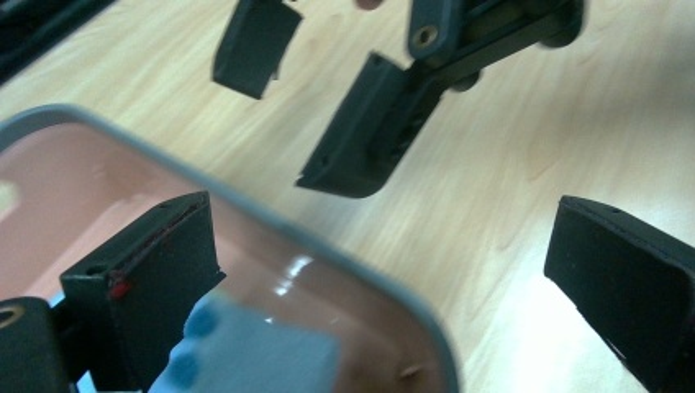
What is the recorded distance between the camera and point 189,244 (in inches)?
3.00

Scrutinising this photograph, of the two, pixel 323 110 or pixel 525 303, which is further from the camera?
pixel 323 110

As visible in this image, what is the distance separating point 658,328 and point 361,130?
2.79 inches

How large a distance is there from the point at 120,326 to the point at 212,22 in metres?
0.387

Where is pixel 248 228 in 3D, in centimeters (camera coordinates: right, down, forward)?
(-5.4, 1.7, 19.3)

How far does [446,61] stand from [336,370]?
0.176m

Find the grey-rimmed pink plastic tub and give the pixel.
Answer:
[315,284]

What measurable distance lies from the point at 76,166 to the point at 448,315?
0.253 metres

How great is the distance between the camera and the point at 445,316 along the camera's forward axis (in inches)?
8.20

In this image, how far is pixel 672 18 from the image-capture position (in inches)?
12.13

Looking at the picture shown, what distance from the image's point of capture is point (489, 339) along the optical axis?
0.200 metres

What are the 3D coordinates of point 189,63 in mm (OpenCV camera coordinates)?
(-153, -129, 342)

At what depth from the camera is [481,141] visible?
0.870ft

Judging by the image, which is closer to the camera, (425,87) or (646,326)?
(646,326)

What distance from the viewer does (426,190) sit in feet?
0.818

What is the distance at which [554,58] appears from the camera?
11.76 inches

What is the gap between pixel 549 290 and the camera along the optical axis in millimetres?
210

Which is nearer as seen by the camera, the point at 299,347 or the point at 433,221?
the point at 299,347
